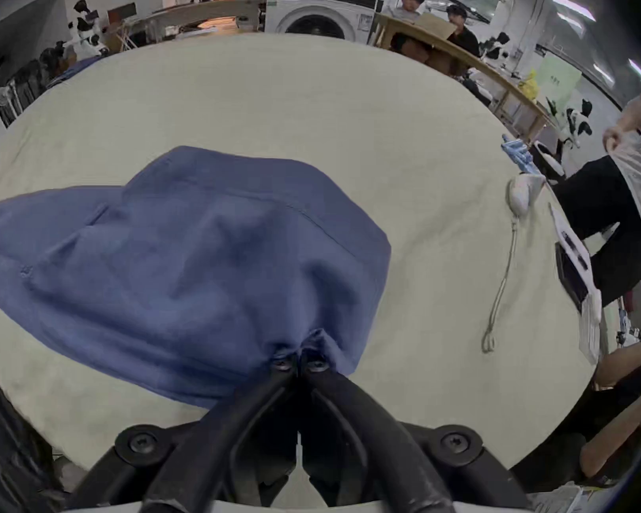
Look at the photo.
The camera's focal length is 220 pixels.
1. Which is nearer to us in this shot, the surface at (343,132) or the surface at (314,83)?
That's the surface at (343,132).
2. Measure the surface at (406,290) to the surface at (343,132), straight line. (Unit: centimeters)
Somewhere around 17.0 centimeters.
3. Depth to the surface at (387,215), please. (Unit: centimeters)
That's 16.7 centimeters.
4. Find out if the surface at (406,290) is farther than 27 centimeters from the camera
no
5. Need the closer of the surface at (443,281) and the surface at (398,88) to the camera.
Pretty sure it's the surface at (443,281).
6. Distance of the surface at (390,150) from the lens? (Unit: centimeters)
21.5 centimeters from the camera.
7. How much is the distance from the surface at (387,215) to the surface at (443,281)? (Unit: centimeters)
They're about 6.5 centimeters apart.
